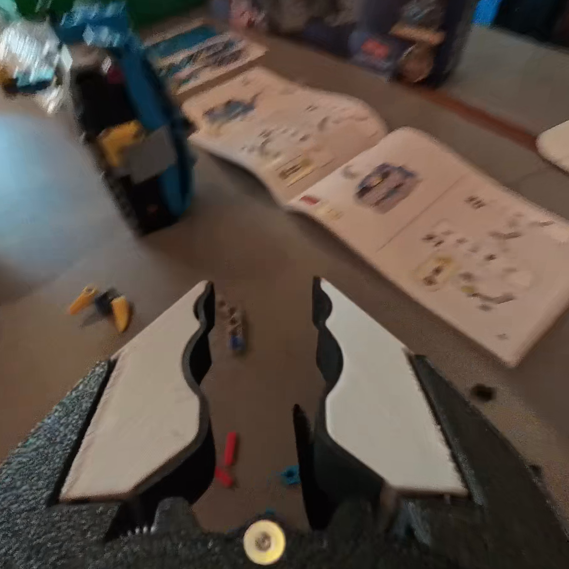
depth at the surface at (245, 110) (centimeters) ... 35.6
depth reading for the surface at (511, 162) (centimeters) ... 31.0
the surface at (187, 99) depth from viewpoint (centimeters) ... 37.7
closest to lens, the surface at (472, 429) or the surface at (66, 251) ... surface at (472, 429)
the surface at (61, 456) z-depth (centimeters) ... 6.2
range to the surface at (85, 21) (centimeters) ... 18.5
